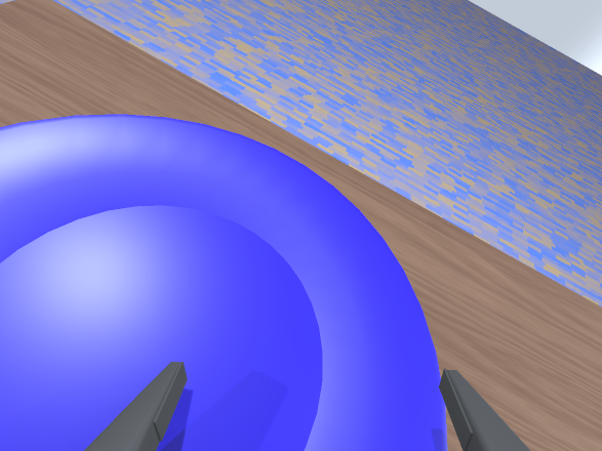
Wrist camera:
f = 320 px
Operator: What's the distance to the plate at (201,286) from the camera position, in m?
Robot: Roughly 0.16 meters from the viewpoint.
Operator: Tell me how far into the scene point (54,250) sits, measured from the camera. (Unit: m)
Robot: Estimated at 0.15 meters.
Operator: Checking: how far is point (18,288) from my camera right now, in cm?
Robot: Around 14 centimeters.
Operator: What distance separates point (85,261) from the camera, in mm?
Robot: It's about 149 millimeters away.
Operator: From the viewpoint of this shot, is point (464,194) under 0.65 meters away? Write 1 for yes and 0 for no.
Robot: 0
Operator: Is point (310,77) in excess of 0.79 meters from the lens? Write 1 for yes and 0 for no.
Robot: 1
